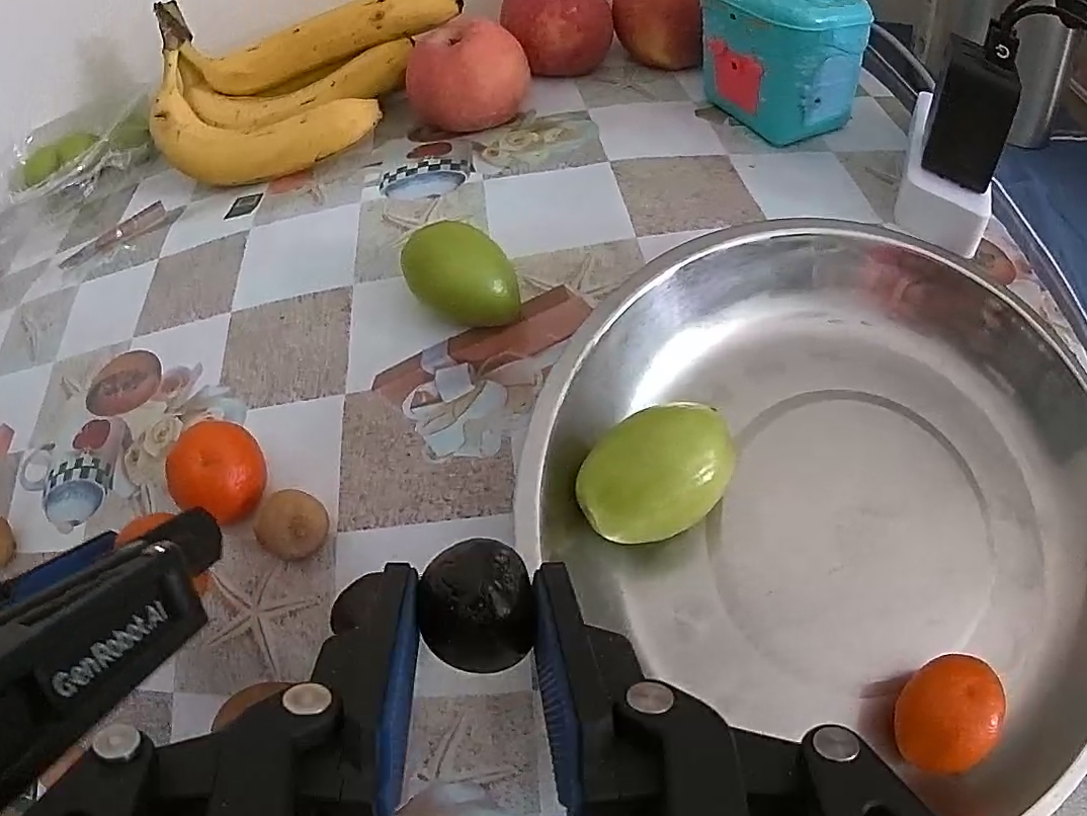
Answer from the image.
[request] If you cut the photo in half but wanted to keep the part of the steel bowl @ [934, 483], which half would you throw away, left or right?
[reply] Left
[request] Because of the steel bowl @ [934, 483], which side of the frame is the risky lane, left or right?
[reply] Right
